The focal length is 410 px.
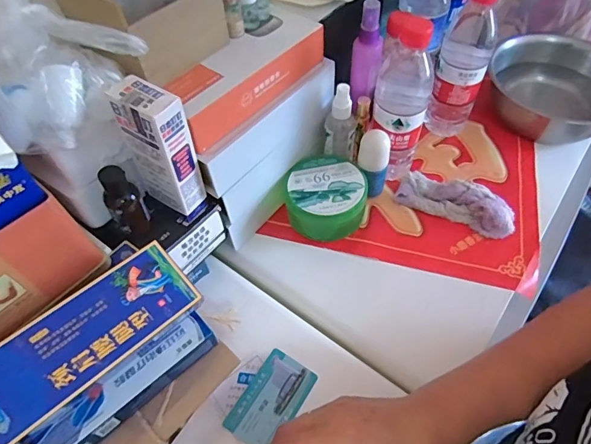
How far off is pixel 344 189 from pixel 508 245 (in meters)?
0.212

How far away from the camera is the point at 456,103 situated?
0.536 metres

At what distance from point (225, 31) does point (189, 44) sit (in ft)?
0.146

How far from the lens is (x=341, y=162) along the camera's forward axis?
0.499 m

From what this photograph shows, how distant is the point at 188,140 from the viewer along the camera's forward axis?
1.167 ft

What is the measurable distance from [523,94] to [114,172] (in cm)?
57.2

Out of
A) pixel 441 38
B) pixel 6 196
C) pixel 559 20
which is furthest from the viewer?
pixel 559 20

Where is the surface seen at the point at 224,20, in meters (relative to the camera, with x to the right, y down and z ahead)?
(-0.067, -0.193, 0.398)

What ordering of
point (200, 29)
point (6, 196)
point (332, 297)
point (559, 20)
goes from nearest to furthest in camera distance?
point (6, 196)
point (200, 29)
point (332, 297)
point (559, 20)

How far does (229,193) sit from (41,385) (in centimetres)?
26.5

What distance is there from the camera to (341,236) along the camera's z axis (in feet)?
1.596

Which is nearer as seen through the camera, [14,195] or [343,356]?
[14,195]

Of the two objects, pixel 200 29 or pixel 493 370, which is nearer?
pixel 493 370

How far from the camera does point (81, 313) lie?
304 millimetres

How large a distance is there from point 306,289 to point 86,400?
0.762ft

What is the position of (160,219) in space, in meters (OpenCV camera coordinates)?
(-0.132, -0.003, 0.413)

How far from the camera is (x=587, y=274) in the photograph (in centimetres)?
93.1

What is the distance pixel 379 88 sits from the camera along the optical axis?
48.4 cm

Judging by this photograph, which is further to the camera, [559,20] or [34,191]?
[559,20]

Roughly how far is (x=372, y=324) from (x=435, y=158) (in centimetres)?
26.5

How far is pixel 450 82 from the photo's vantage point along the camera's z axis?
0.519 meters

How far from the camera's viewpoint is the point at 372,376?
40.5 cm

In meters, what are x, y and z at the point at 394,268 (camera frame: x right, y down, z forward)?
(0.118, 0.054, 0.474)
